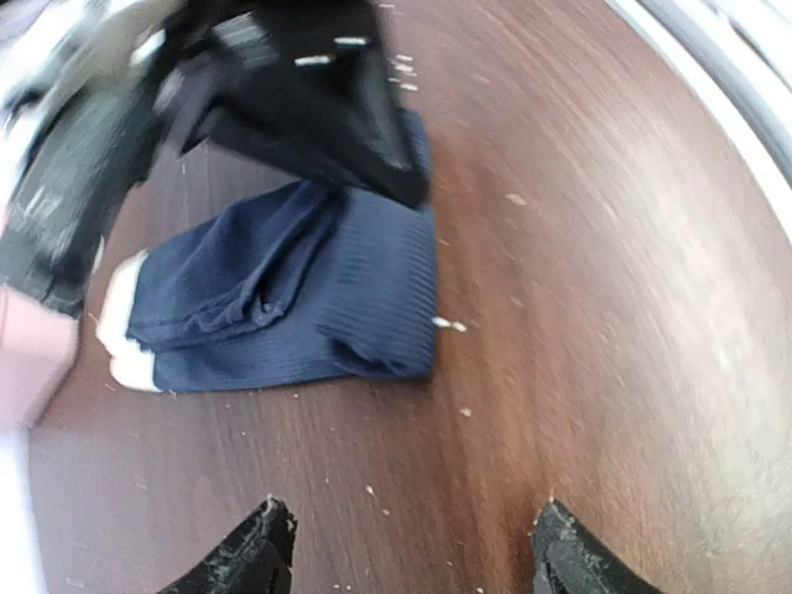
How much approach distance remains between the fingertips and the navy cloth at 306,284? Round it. about 0.09 m
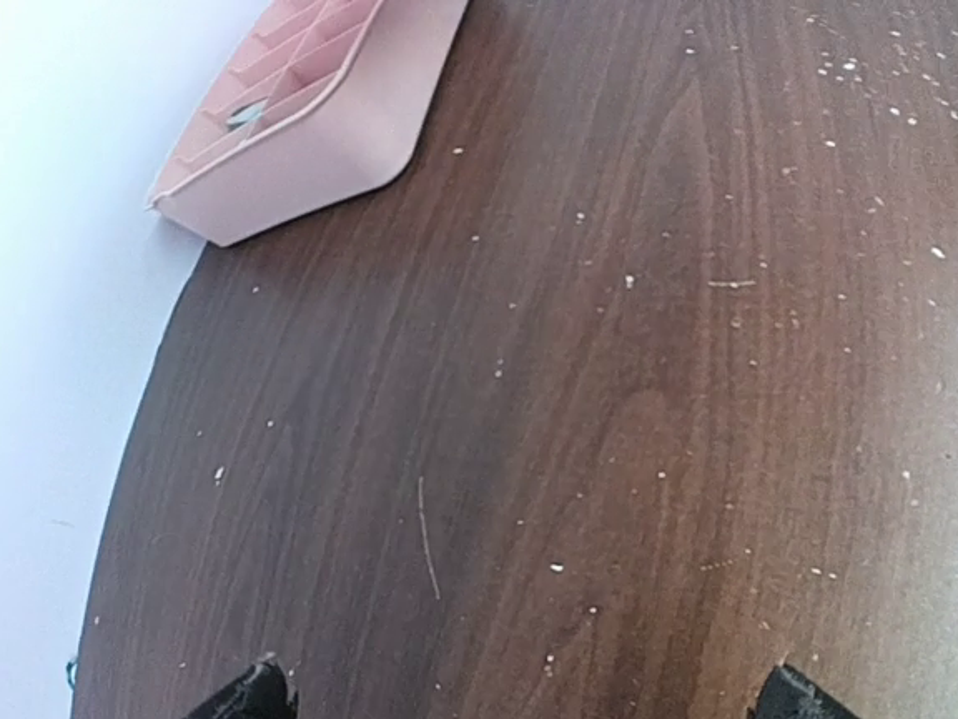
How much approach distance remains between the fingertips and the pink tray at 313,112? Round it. about 0.25 m
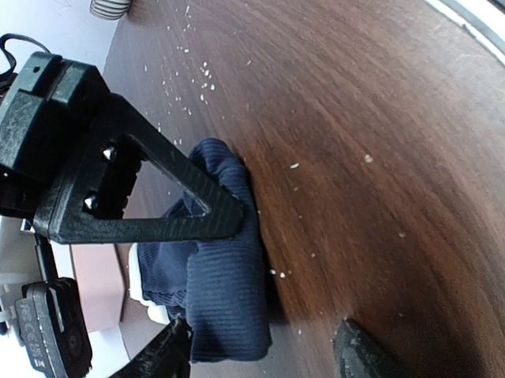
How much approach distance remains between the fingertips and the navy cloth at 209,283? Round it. about 0.02 m
